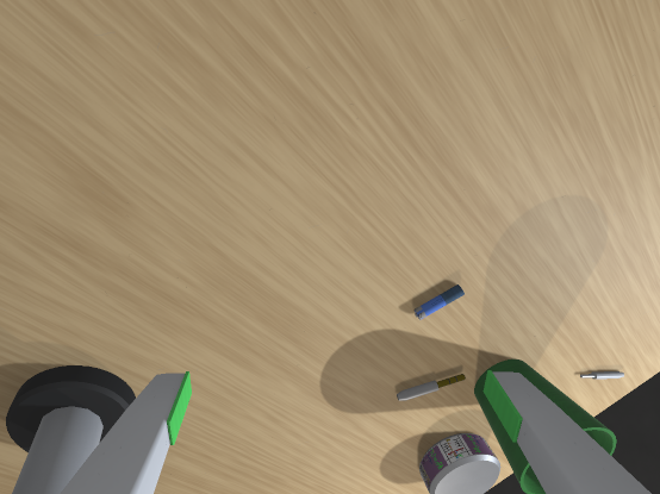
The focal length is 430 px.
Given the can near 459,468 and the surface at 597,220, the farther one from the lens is the can near 459,468.
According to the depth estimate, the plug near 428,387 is 41.9 cm from the camera.
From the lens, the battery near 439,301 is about 36.8 cm away.
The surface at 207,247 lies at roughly 29.9 cm from the camera.
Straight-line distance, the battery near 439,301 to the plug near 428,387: 10.5 cm.
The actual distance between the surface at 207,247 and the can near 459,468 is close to 35.8 cm.
